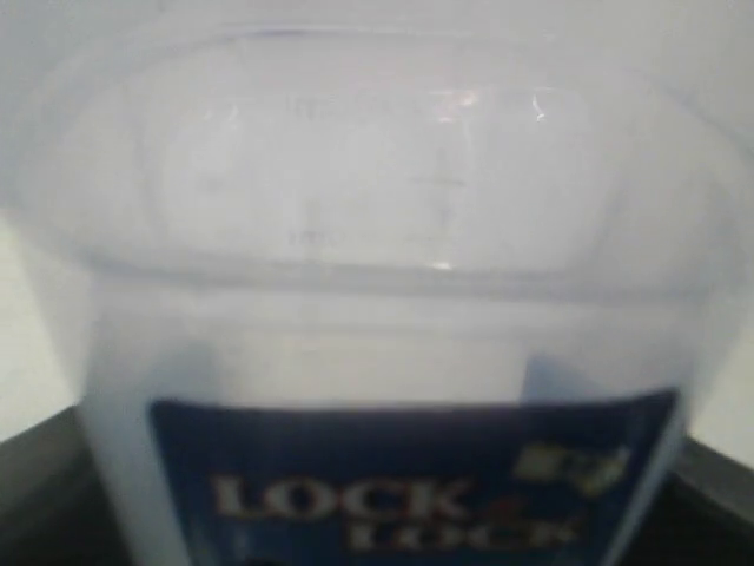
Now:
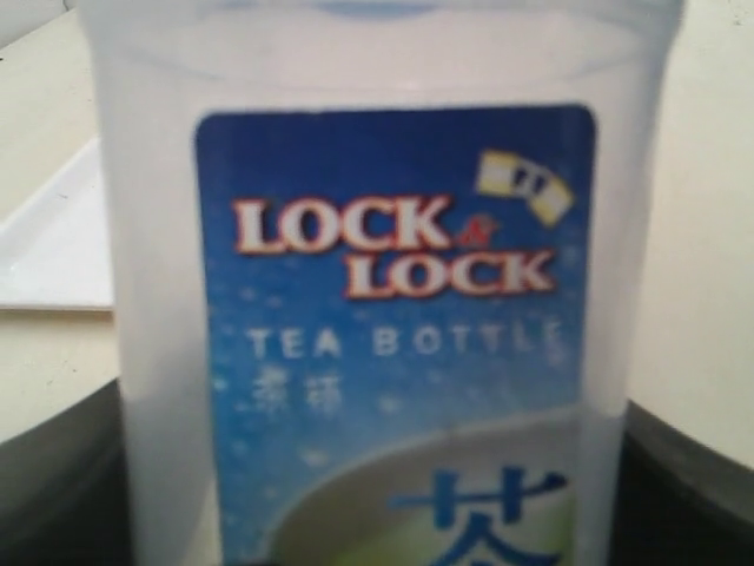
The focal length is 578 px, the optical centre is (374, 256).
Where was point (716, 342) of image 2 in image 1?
out of view
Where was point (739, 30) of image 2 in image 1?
out of view
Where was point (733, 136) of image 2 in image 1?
out of view
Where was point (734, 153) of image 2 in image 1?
out of view
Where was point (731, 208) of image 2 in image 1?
out of view
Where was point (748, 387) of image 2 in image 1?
out of view
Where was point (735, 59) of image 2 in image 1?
out of view
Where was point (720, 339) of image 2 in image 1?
out of view
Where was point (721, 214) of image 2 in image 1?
out of view
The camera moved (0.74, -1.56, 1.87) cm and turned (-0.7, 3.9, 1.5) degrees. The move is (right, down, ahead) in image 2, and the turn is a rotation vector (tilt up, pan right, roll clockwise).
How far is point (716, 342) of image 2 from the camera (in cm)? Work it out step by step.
In image 1: out of view, so can't triangulate
Depth by eye ≈ 18.9 cm
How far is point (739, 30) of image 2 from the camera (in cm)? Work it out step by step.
In image 1: out of view, so can't triangulate
Depth by eye ≈ 39.9 cm
